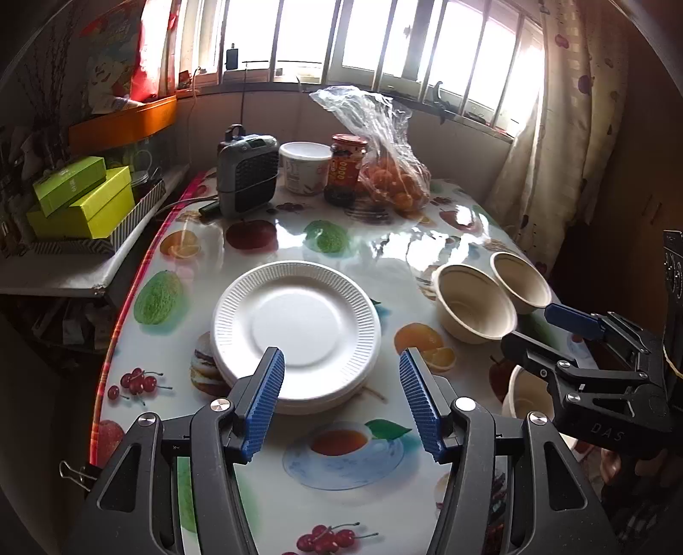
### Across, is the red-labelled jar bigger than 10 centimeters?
no

